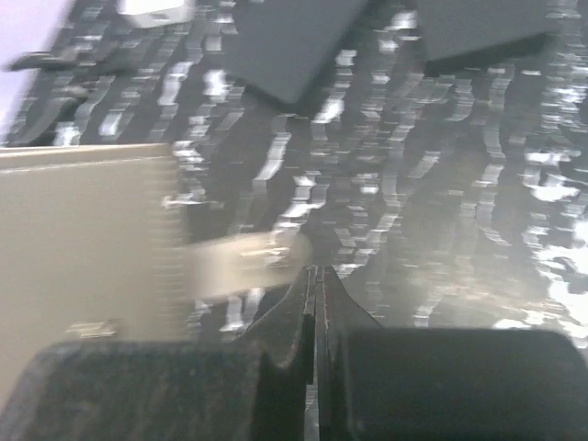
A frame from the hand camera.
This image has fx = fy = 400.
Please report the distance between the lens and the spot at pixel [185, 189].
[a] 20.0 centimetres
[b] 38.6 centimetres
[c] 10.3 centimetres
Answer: [b]
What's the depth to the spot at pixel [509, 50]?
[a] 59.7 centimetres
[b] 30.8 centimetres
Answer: [b]
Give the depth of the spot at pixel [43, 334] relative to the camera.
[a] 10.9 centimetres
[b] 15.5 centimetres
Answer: [a]
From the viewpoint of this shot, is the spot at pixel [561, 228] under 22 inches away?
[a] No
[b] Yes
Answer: [b]
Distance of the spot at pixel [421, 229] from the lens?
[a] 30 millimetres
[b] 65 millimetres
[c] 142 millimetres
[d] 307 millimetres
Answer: [d]
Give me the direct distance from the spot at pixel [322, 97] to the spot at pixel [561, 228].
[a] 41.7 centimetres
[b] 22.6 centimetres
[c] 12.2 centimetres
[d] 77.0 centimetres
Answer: [b]
